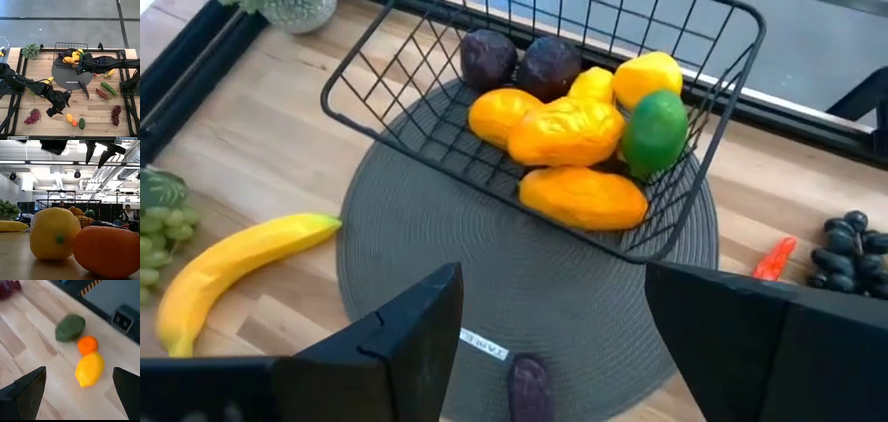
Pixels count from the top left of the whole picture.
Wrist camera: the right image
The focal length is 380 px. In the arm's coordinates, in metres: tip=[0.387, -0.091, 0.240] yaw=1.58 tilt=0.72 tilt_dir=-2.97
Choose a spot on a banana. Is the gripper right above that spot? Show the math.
Banana: at (235, 272)
Going straight down, the gripper lands at: (572, 325)
Error right in the picture ≈ -0.322 m
Error up in the picture ≈ 0.048 m
Picture right, in the arm's axes = (cos(yaw), sin(yaw)) = (cos(1.58), sin(1.58)) = (-0.009, 1.000)
Picture up, in the arm's axes = (-sin(yaw), cos(yaw)) = (-1.000, -0.009)
Move = error right * picture right + error up * picture up = -0.322 * (-0.009, 1.000) + 0.048 * (-1.000, -0.009) = (-0.045, -0.322) m
Goal = tip + move = (0.387, -0.091) + (-0.045, -0.322) = (0.342, -0.413) m
Distance to move = sqrt((-0.045)^2 + (-0.322)^2) = 0.325 m
Lined up (within 0.02 m)? 0.325 >= 0.02, so no
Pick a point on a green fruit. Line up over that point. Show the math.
Green fruit: at (658, 129)
Going straight down, the gripper lands at: (572, 325)
Error right in the picture ≈ 0.074 m
Error up in the picture ≈ 0.141 m
Picture right, in the arm's axes = (cos(yaw), sin(yaw)) = (cos(1.58), sin(1.58)) = (-0.009, 1.000)
Picture up, in the arm's axes = (-sin(yaw), cos(yaw)) = (-1.000, -0.009)
Move = error right * picture right + error up * picture up = 0.074 * (-0.009, 1.000) + 0.141 * (-1.000, -0.009) = (-0.142, 0.073) m
Goal = tip + move = (0.387, -0.091) + (-0.142, 0.073) = (0.245, -0.018) m
Distance to move = sqrt((-0.142)^2 + 0.073^2) = 0.160 m
Lined up before the move (within 0.02 m)? 0.160 >= 0.02, so no
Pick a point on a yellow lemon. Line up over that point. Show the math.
Yellow lemon: at (648, 77)
Going straight down, the gripper lands at: (572, 325)
Error right in the picture ≈ 0.077 m
Error up in the picture ≈ 0.202 m
Picture right, in the arm's axes = (cos(yaw), sin(yaw)) = (cos(1.58), sin(1.58)) = (-0.009, 1.000)
Picture up, in the arm's axes = (-sin(yaw), cos(yaw)) = (-1.000, -0.009)
Move = error right * picture right + error up * picture up = 0.077 * (-0.009, 1.000) + 0.202 * (-1.000, -0.009) = (-0.203, 0.075) m
Goal = tip + move = (0.387, -0.091) + (-0.203, 0.075) = (0.184, -0.016) m
Distance to move = sqrt((-0.203)^2 + 0.075^2) = 0.216 m
Lined up before the move (within 0.02 m)? 0.216 >= 0.02, so no
